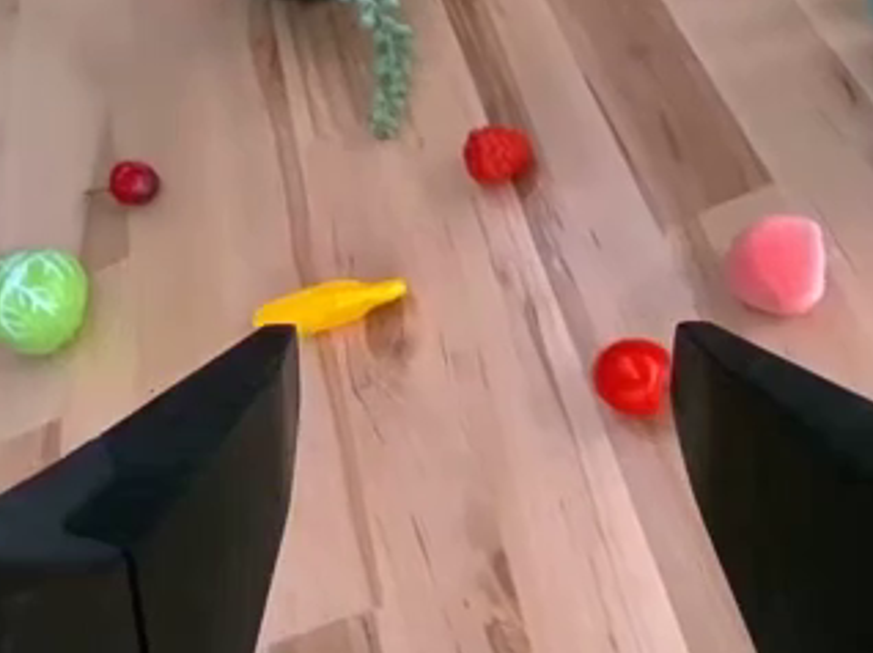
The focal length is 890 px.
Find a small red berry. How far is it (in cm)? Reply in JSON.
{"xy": [495, 152], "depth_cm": 34.9}
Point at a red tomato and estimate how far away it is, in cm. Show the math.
Position in the image: (630, 371)
Edge pixels: (624, 413), (639, 338)
Apparent size = √((639 - 624)² + (413 - 338)²) = 76 px
Physical size ≈ 2.4 cm
Depth = focal length · physical size / apparent size = 890 · 2.4 / 76 = 28.1 cm
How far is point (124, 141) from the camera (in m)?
0.468
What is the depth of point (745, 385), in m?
0.087
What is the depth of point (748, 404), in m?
0.087
